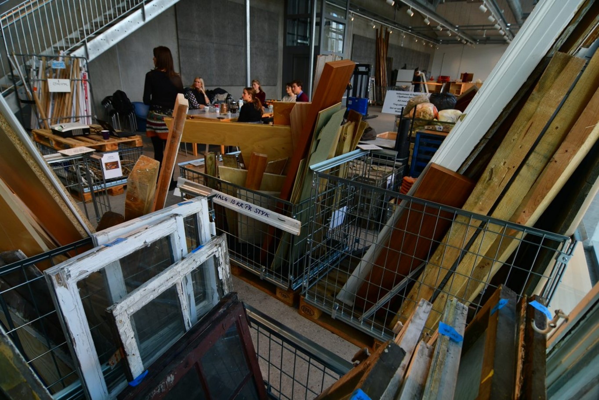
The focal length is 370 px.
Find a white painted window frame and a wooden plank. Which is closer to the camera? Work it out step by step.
White painted window frame: pixel (183, 294), depth ≈ 124.9 cm
Wooden plank: pixel (499, 170), depth ≈ 149.9 cm
Depths: 124.9 < 149.9
Closer to the camera: white painted window frame
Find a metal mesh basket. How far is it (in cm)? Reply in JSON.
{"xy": [405, 246], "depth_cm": 177.6}
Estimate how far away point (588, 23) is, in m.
1.520
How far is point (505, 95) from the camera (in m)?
1.556
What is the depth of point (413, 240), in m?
1.745
